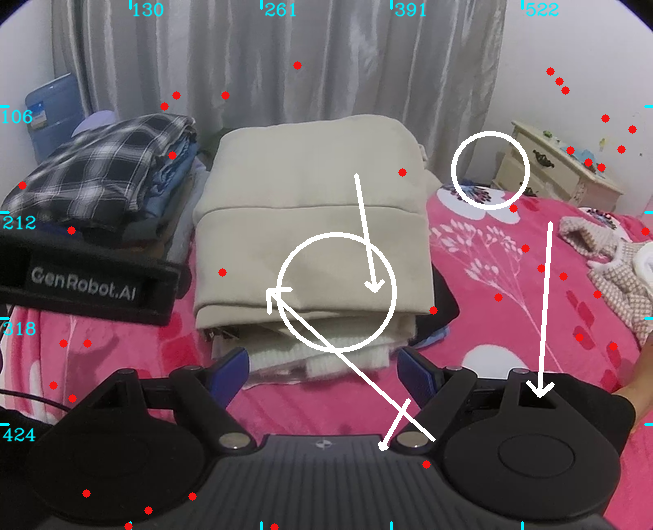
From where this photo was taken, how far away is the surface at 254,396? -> Depth: 252 mm.
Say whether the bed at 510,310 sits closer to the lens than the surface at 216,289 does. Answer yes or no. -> no
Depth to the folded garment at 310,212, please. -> The folded garment at 310,212 sits about 244 mm away.
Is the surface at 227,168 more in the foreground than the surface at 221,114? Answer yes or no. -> yes
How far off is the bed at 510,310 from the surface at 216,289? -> Around 352 mm, point to point.
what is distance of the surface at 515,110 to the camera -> Depth: 1129 mm.
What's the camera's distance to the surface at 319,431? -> 235 mm from the camera.
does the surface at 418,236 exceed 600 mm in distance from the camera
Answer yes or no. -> no
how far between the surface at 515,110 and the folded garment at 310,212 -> The distance is about 1534 mm.
